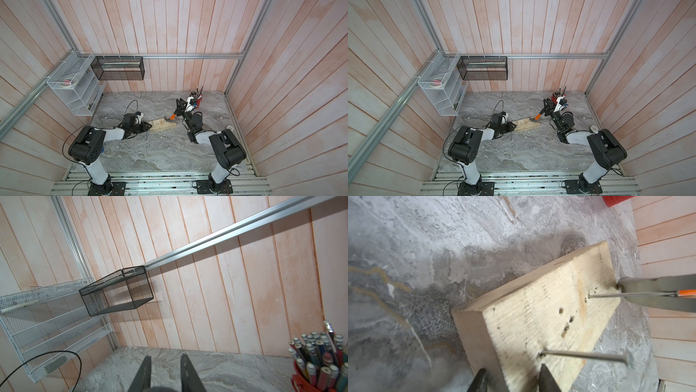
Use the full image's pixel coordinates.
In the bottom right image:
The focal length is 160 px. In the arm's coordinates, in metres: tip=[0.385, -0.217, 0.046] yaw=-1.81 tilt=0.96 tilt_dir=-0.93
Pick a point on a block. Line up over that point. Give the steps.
Block: pixel (535, 314)
Going straight down, the gripper lands at: (513, 373)
Error right in the picture ≈ 0.009 m
Error up in the picture ≈ 0.032 m
Picture right, in the arm's axes = (cos(yaw), sin(yaw)) = (cos(-1.81), sin(-1.81)) = (-0.237, -0.972)
Picture up, in the arm's axes = (-sin(yaw), cos(yaw)) = (0.972, -0.237)
Move = error right * picture right + error up * picture up = 0.009 * (-0.237, -0.972) + 0.032 * (0.972, -0.237) = (0.029, -0.016) m
Target = tip + move = (0.385, -0.217) + (0.029, -0.016) = (0.414, -0.233) m
Distance to move = sqrt(0.029^2 + (-0.016)^2) = 0.033 m
Lined up before the move (within 0.02 m)? 0.033 >= 0.02, so no
